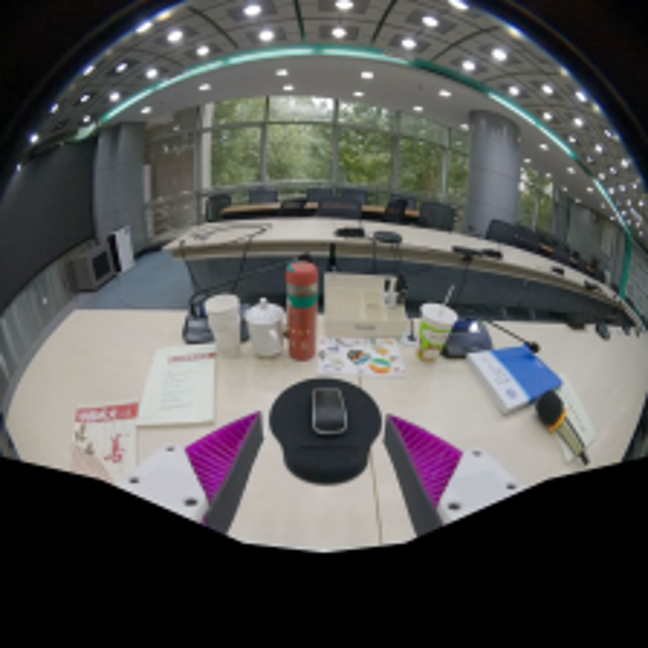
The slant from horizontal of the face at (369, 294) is 33°.
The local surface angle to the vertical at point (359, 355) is 89°.
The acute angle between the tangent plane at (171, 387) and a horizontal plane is 1°.
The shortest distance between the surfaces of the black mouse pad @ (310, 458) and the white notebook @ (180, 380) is 10.9cm.
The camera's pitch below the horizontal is 33°.
